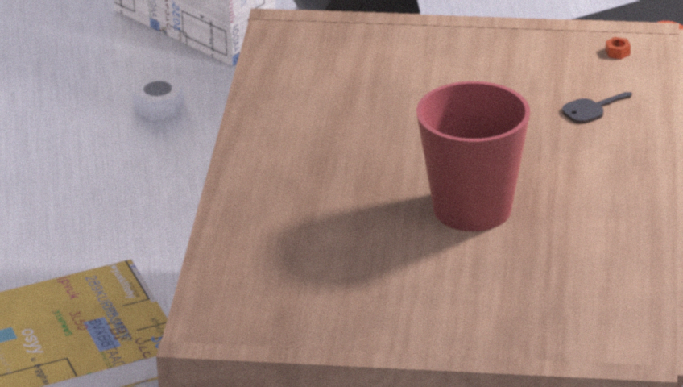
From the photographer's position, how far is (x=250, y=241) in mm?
1696

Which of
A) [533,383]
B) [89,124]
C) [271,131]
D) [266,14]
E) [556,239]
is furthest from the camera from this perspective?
[89,124]

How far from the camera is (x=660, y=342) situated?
1598 mm

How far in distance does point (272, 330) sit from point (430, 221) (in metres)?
0.153

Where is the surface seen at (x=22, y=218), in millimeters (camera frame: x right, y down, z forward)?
(-260, 21, 2149)

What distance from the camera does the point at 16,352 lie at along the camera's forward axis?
6.440 feet

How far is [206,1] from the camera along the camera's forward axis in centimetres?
232.6

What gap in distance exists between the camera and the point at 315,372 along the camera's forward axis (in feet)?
5.214

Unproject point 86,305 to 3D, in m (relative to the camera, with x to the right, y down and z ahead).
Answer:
(-0.195, 0.086, 2.010)

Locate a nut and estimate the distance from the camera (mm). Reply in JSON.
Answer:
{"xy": [618, 47], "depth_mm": 1871}

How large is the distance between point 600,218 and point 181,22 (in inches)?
29.39

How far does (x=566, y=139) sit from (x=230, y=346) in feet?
1.035

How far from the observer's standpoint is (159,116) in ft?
7.440

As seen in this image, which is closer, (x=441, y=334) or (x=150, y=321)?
(x=441, y=334)

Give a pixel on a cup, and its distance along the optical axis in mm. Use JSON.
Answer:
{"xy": [473, 151], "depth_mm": 1654}

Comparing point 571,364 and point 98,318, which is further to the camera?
point 98,318

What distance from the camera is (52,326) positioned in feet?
6.524

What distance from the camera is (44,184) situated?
2191mm

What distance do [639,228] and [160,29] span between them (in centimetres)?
79.8
